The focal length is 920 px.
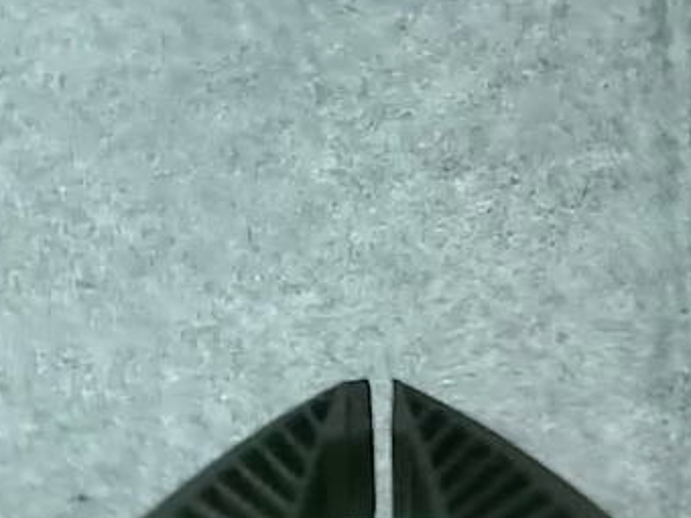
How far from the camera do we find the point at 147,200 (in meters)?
0.334

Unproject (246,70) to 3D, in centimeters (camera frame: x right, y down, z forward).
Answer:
(-3.3, -6.3, 31.1)

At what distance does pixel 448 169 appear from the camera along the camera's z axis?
27.4 cm

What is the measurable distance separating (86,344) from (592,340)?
19.2cm

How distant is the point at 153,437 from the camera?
1.102ft

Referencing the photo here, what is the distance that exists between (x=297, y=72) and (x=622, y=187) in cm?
11.4

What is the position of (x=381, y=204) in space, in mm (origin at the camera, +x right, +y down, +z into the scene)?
(11, -17, 286)

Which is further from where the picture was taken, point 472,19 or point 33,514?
point 33,514

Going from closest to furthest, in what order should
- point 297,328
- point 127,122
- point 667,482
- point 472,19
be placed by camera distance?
point 667,482 < point 472,19 < point 297,328 < point 127,122

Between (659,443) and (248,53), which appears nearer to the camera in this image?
(659,443)

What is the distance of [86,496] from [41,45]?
17.0 centimetres

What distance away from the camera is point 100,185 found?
34.5 centimetres

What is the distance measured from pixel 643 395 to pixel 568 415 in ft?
0.074

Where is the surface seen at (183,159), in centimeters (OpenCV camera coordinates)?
(-5.6, -3.5, 32.5)

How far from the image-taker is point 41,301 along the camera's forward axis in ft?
1.188

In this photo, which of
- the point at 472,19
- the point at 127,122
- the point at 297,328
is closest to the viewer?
the point at 472,19

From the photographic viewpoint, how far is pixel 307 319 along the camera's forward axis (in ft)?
0.988

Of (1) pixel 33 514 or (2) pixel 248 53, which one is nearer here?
(2) pixel 248 53

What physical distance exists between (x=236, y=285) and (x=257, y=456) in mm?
201

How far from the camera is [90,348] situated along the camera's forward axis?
1.148 feet

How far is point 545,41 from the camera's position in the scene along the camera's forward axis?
257 mm

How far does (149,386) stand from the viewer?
13.22 inches

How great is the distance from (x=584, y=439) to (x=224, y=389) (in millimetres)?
126
